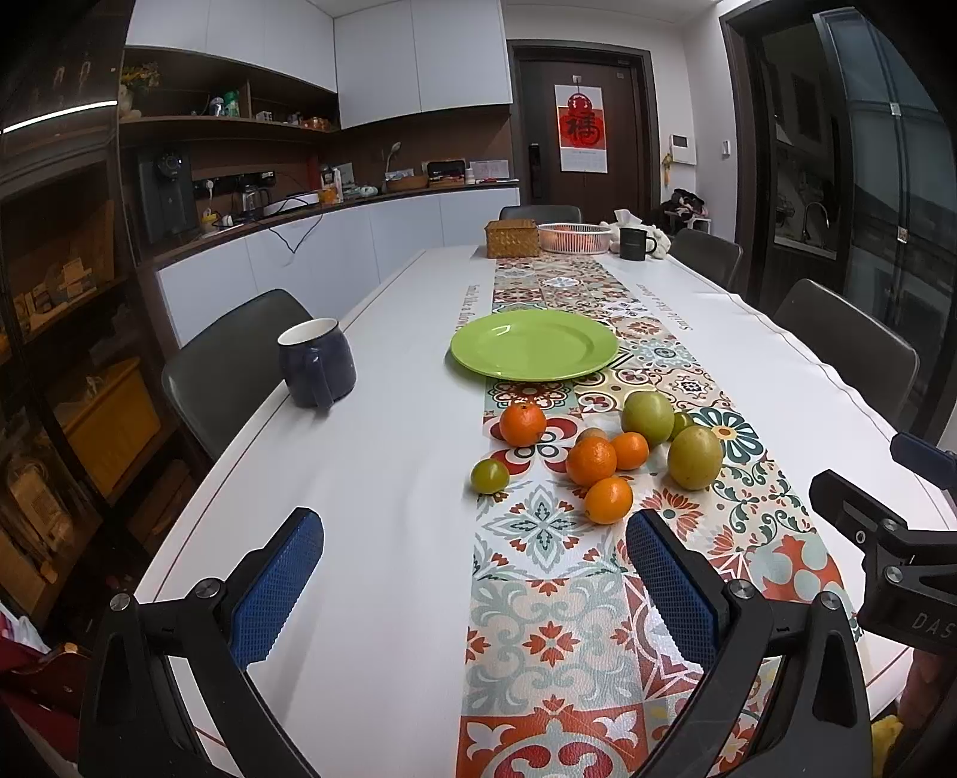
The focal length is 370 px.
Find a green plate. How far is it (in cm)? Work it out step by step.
Pixel: (533, 344)
Endpoints: (451, 345), (617, 345)
Span in pixels = 617 - 451 = 166 px
Real span: about 21.7 cm
Depth = focal length * real span / span in pixels = 370 * 21.7 / 166 = 48.4 cm
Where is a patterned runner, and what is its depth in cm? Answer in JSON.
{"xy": [576, 674], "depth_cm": 16.0}
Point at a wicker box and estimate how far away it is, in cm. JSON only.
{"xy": [509, 239], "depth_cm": 100.4}
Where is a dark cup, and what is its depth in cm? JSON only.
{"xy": [317, 365], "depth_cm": 36.5}
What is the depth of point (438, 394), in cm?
41.7
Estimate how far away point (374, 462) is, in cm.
32.8
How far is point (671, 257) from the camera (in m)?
1.029
